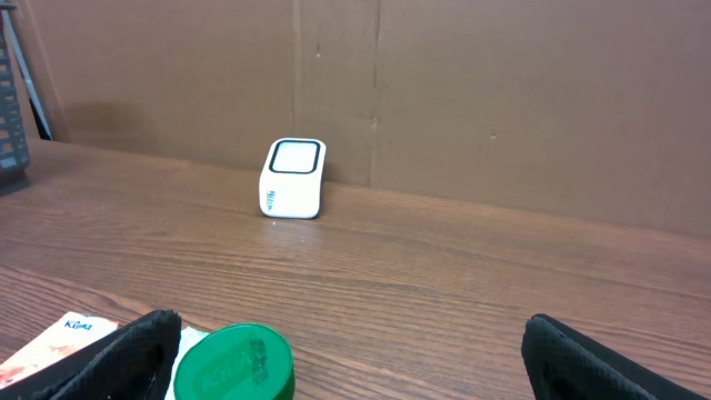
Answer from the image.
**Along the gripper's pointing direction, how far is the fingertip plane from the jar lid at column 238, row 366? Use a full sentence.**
In the pointing direction, the distance still to close between the jaws and the jar lid at column 238, row 366 is 7.6 centimetres.

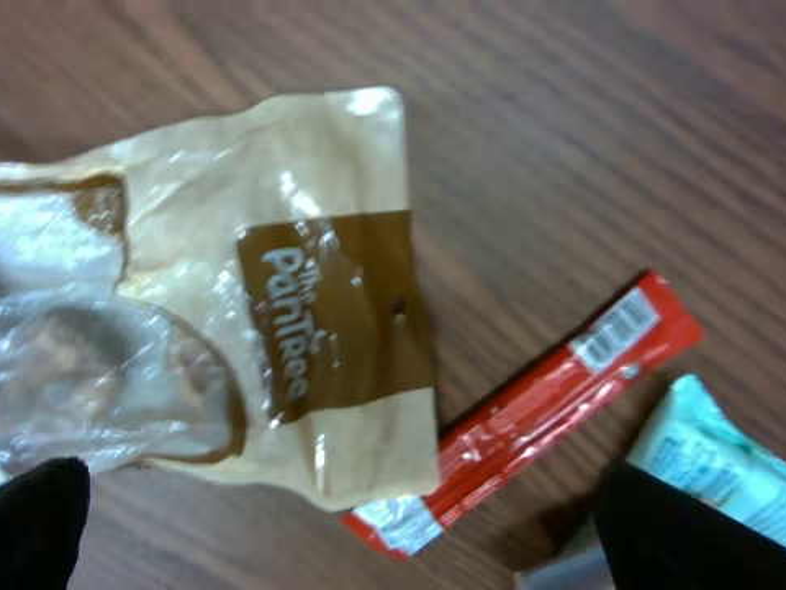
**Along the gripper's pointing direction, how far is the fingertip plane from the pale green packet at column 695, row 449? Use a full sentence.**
In the pointing direction, the distance still to close between the jaws and the pale green packet at column 695, row 449 is 7.7 centimetres.

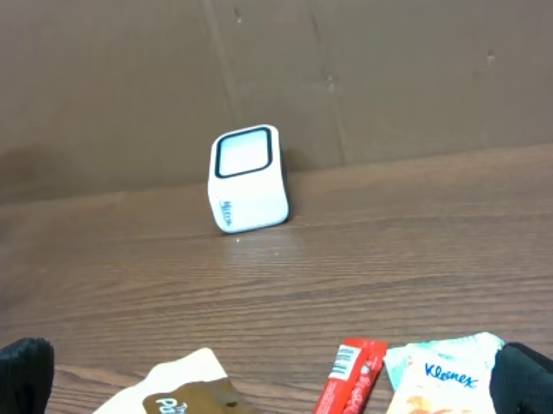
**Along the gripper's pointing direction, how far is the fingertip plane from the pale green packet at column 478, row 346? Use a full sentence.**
In the pointing direction, the distance still to close between the jaws and the pale green packet at column 478, row 346 is 13.2 centimetres.

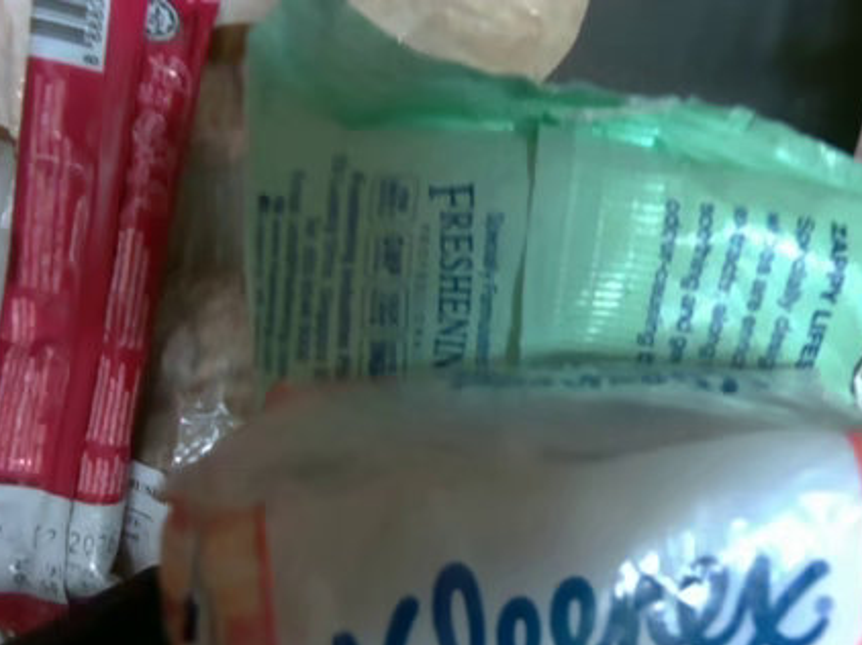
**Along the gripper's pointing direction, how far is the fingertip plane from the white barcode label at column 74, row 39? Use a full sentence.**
In the pointing direction, the distance still to close between the jaws and the white barcode label at column 74, row 39 is 6.6 centimetres.

